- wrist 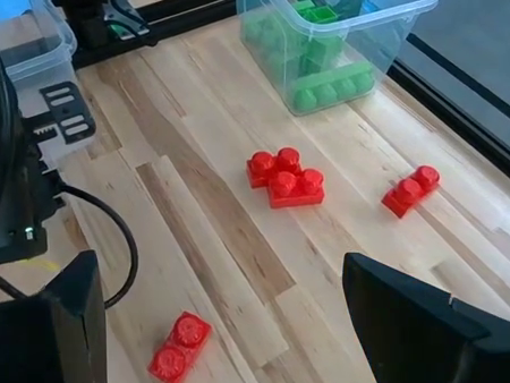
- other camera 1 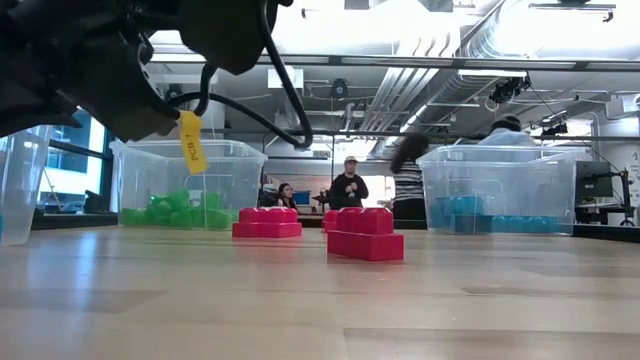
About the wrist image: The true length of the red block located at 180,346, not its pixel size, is 0.061 m.
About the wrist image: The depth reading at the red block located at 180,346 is 0.334 m.
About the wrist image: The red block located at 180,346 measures 0.034 m across.
